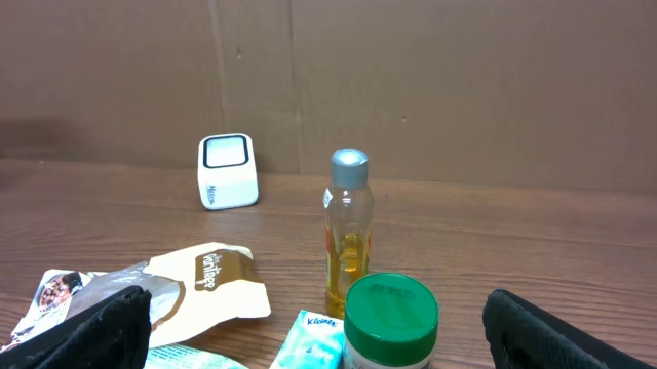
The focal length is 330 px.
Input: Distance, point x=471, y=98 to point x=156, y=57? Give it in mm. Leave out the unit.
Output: 569
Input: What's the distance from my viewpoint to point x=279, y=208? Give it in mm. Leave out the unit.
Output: 536
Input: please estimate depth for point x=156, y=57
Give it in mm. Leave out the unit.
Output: 620
